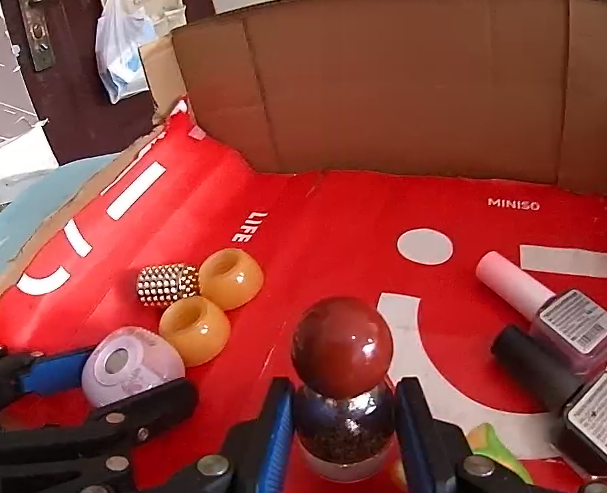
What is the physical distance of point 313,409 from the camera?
0.102 m

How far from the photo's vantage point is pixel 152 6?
940 millimetres

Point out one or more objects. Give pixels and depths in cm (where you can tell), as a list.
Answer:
- green-yellow toy (482, 450)
- round red cap (343, 390): 9.4 cm

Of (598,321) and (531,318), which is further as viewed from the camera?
(531,318)

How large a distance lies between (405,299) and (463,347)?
40mm

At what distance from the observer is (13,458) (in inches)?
3.60

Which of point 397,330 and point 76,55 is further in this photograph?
point 76,55

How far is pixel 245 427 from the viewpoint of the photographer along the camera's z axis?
0.301 feet

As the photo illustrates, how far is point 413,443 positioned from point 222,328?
13.2 centimetres

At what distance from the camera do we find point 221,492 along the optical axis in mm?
69

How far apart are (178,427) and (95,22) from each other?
3.431 feet

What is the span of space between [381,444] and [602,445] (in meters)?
0.080

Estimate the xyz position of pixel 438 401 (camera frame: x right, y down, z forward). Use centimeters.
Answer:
(5.4, 6.2, 14.9)

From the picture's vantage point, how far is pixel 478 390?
14.9 centimetres

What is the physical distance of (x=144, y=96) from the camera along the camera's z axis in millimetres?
1047

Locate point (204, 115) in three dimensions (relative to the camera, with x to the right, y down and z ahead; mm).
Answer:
(-83, -109, 320)

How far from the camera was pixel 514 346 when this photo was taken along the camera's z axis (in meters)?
0.145

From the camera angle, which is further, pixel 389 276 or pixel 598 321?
pixel 389 276
